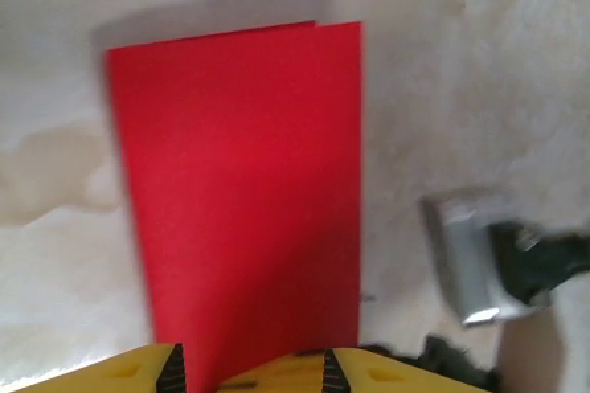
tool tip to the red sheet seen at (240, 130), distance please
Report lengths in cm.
9.4 cm

